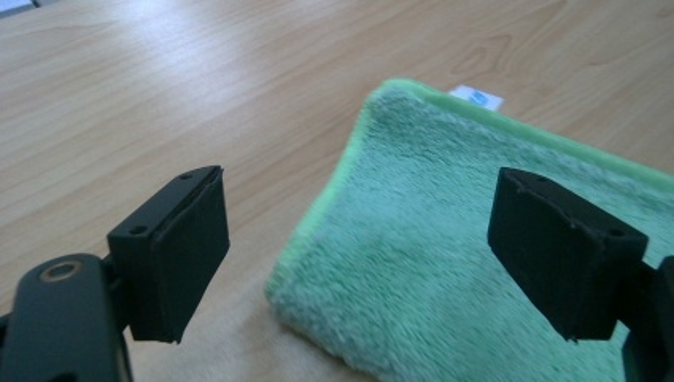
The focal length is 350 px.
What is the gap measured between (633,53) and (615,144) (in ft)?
0.297

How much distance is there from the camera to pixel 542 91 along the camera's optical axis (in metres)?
0.201

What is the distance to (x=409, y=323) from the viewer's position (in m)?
0.129

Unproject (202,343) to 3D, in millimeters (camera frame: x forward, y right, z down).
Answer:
(124, -48, 55)

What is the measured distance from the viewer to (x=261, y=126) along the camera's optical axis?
180 millimetres

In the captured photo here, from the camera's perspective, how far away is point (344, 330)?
127 millimetres

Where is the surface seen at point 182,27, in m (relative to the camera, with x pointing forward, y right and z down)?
(0.224, -0.101, -0.106)

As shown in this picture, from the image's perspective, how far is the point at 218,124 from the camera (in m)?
0.180

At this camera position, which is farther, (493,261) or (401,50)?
(401,50)

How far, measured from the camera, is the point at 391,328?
5.03 inches

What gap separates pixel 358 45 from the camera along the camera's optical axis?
0.719ft

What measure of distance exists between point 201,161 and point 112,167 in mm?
42

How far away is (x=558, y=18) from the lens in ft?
0.796

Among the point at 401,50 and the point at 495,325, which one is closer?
the point at 495,325

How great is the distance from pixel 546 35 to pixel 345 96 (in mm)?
151

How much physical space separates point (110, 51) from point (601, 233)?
0.840 ft

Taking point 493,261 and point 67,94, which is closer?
point 493,261

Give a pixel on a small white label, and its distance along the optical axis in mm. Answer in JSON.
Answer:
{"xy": [476, 97], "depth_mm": 196}
